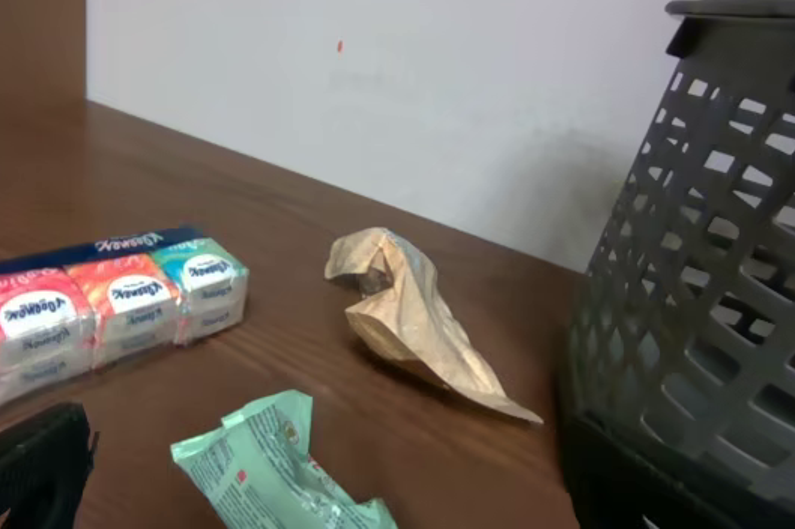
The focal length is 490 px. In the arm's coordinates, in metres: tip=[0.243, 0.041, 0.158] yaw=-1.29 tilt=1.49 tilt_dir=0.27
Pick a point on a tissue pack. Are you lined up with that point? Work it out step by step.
Tissue pack: at (131, 293)
Spot straight below the gripper: below the picture
Gap right in the picture: about -0.094 m
Gap up in the picture: about 0.177 m
Picture right, in the arm's axes = (cos(yaw), sin(yaw)) = (cos(-1.29), sin(-1.29)) = (0.277, -0.961)
Picture up, in the arm's axes = (-sin(yaw), cos(yaw)) = (0.961, 0.277)
Move = gap right * picture right + gap up * picture up = -0.094 * (0.277, -0.961) + 0.177 * (0.961, 0.277) = (0.144, 0.139) m
Goal = tip + move = (0.243, 0.041) + (0.144, 0.139) = (0.387, 0.180) m
Length of the move = sqrt(0.144^2 + 0.139^2) = 0.200 m
Lined up (within 0.02 m)? 0.200 >= 0.02, so no
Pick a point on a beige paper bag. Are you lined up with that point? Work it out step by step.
Beige paper bag: at (405, 323)
Spot straight below the gripper: below the picture
Gap right in the picture: about 0.085 m
Gap up in the picture: about 0.208 m
Picture right, in the arm's axes = (cos(yaw), sin(yaw)) = (cos(-1.29), sin(-1.29)) = (0.277, -0.961)
Picture up, in the arm's axes = (-sin(yaw), cos(yaw)) = (0.961, 0.277)
Move = gap right * picture right + gap up * picture up = 0.085 * (0.277, -0.961) + 0.208 * (0.961, 0.277) = (0.223, -0.024) m
Goal = tip + move = (0.243, 0.041) + (0.223, -0.024) = (0.466, 0.017) m
Length of the move = sqrt(0.223^2 + (-0.024)^2) = 0.224 m
Lined up (within 0.02 m)? 0.224 >= 0.02, so no
